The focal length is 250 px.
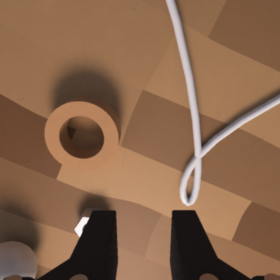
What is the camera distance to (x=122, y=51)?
0.177m

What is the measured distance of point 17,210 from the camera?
0.730 feet

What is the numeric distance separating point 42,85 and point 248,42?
15.1cm

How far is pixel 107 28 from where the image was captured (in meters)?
0.172

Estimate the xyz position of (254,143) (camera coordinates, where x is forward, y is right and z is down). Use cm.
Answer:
(19.6, 9.2, 0.3)

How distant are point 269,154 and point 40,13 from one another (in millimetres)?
199

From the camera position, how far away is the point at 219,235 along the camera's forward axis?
0.742 ft

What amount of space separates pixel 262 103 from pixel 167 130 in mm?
74

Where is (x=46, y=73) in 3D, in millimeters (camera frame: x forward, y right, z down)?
(183, -67, -49)

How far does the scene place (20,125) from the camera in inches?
7.75

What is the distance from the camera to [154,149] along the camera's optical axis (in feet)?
0.658

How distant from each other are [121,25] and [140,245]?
18.6cm

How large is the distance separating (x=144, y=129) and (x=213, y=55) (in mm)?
74

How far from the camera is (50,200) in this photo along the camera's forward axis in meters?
0.219

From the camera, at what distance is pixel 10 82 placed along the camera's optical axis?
0.611 feet

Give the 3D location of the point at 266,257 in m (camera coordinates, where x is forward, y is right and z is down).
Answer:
(0.233, 0.120, 0.111)

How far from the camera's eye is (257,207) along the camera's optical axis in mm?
216
